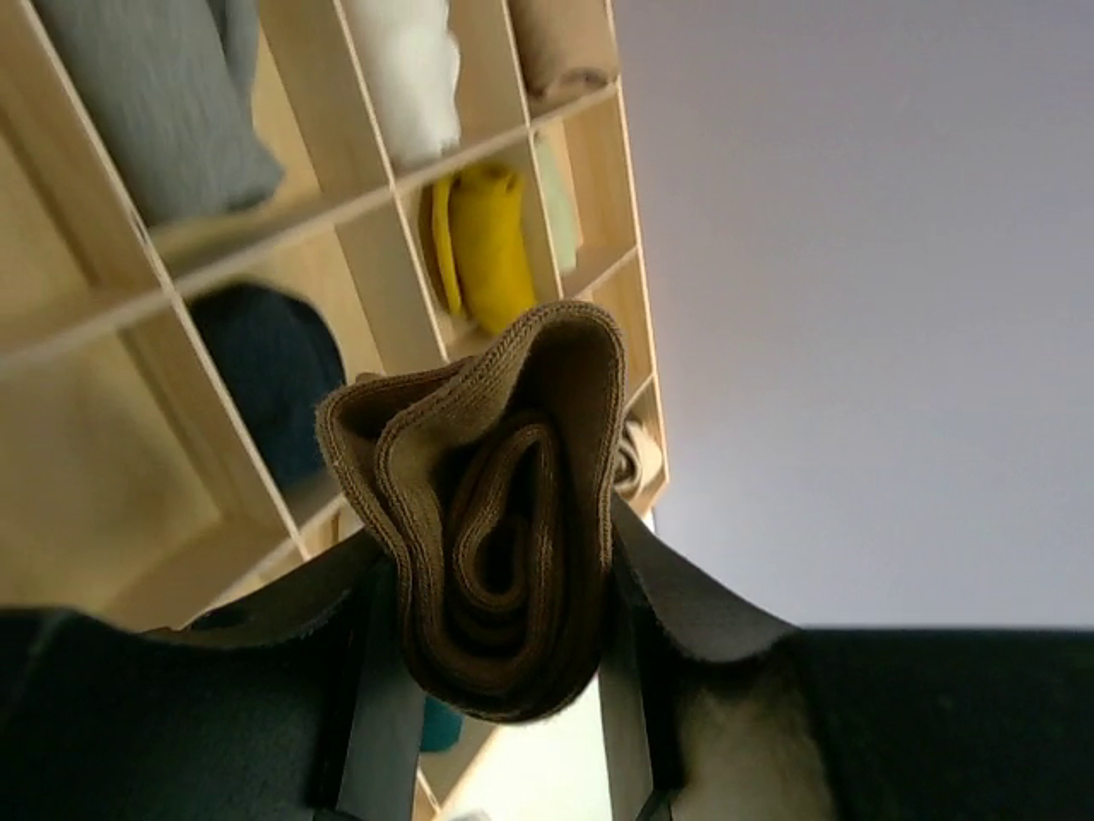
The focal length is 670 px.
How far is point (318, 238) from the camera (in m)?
0.309
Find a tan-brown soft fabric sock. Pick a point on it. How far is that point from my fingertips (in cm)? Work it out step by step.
Where the fingertips would meet: pixel (517, 494), depth ~ 14.9 cm
Tan-brown soft fabric sock: pixel (472, 462), depth ~ 11.2 cm
Forward = object depth - fingertip depth = 11.2 - 14.9 = -3.7 cm
Right of the fingertips ~ -0.6 cm
Down from the fingertips ~ -1.0 cm
Distance = sqrt(forward**2 + right**2 + down**2) = sqrt((-3.7)**2 + (-0.6)**2 + (-1.0)**2) = 3.9 cm
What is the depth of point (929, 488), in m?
0.508
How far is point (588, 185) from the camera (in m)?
0.472
